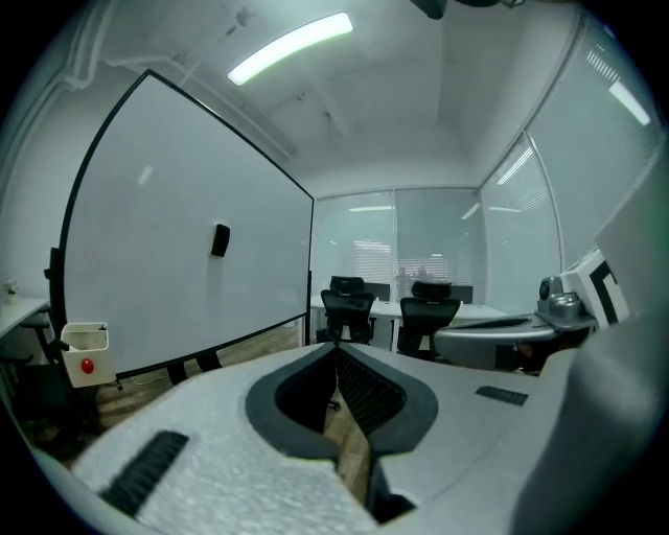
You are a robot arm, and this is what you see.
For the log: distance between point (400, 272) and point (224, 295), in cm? 188.5
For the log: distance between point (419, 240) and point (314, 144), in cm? 253.9
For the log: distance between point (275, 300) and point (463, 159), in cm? 290.2
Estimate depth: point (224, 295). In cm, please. 49.9
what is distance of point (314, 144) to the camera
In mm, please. 2512
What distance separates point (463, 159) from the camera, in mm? 1630
